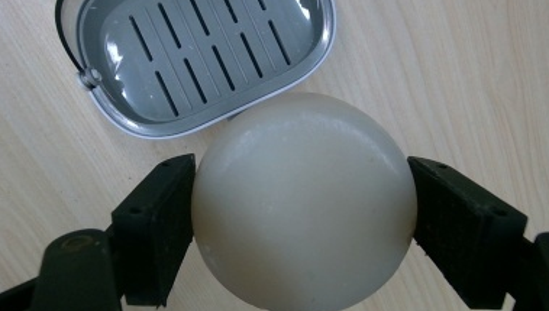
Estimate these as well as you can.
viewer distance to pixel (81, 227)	21.3 centimetres
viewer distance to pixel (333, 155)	7.6 centimetres
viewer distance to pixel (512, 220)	6.5 centimetres
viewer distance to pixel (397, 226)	8.1 centimetres
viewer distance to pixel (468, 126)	23.8 centimetres
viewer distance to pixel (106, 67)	18.2 centimetres
